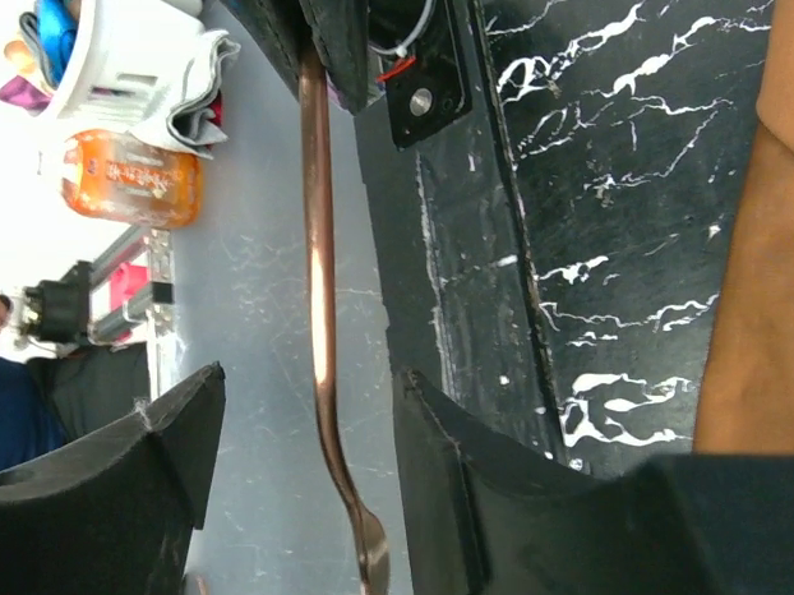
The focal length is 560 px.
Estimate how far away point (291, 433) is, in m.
0.519
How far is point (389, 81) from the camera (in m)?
0.446
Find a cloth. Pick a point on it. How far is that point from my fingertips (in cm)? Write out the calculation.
Where the fingertips would meet: at (304, 377), depth ≈ 14.9 cm
Cloth: at (180, 128), depth ≈ 63.5 cm
Ahead = object depth - fingertip depth = 63.5 - 14.9 = 48.6 cm
Right of the fingertips ≈ -16.9 cm
Down from the fingertips ≈ -22.9 cm
Straight-line distance = √(ahead² + right² + down²) = √(48.6² + (-16.9)² + (-22.9)²) = 56.3 cm
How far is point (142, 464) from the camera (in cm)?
8.2
